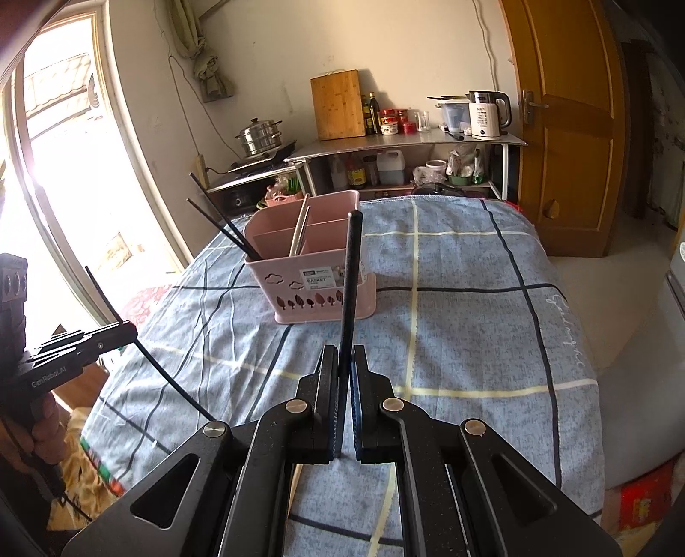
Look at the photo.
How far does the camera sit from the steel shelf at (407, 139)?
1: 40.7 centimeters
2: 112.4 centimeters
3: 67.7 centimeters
2
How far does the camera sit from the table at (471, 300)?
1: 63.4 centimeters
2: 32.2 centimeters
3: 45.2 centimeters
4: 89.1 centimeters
2
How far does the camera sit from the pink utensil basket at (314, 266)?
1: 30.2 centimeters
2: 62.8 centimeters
1
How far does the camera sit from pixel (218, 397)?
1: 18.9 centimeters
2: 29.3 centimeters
2
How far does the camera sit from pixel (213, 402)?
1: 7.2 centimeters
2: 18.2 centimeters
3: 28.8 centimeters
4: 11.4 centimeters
3
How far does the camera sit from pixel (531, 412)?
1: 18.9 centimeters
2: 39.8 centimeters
1
